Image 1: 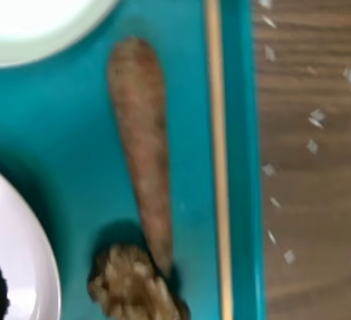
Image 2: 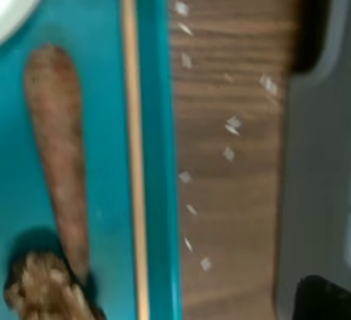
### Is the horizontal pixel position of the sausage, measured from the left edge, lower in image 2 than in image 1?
yes

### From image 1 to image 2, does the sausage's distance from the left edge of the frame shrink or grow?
shrink

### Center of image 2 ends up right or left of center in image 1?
right

